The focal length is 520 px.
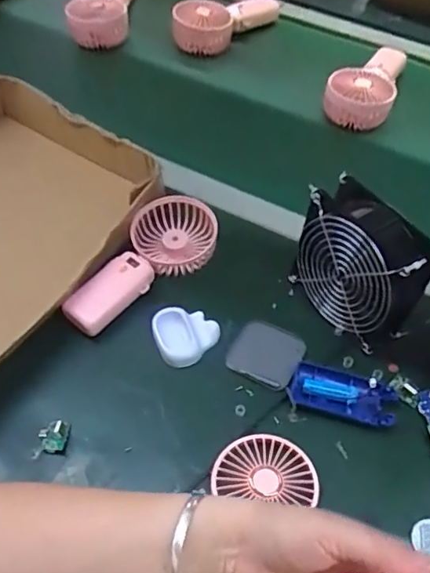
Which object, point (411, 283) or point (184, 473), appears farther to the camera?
point (411, 283)

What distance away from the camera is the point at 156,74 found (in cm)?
83.2

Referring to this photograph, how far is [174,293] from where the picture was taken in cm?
53.6

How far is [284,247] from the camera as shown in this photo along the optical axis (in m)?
0.59

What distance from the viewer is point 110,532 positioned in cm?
32.5

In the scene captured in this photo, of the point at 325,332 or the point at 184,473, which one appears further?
the point at 325,332

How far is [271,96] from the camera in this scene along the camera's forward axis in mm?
809

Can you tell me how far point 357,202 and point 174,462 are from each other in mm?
281

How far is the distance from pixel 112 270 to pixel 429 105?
560mm

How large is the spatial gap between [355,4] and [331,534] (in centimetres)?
93.3

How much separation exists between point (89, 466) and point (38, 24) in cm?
73.1

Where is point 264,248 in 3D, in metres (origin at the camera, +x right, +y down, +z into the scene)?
(0.054, -0.037, 0.597)

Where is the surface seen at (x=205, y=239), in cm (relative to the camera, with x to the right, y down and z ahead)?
(-1.1, -4.5, 57.2)

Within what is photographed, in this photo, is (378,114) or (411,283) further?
(378,114)

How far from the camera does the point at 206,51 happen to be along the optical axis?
82.8 centimetres

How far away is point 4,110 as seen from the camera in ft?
2.21

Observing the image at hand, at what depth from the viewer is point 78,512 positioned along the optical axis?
340 mm

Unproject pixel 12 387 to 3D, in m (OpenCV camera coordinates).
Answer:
(-0.189, 0.096, 0.469)

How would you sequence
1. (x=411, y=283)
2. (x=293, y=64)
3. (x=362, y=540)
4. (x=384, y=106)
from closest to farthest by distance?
1. (x=362, y=540)
2. (x=411, y=283)
3. (x=384, y=106)
4. (x=293, y=64)

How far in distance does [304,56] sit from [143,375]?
1.815 ft

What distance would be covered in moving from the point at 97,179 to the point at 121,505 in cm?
44.5

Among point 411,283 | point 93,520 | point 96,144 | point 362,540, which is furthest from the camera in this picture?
point 96,144

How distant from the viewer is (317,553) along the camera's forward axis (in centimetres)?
29.1
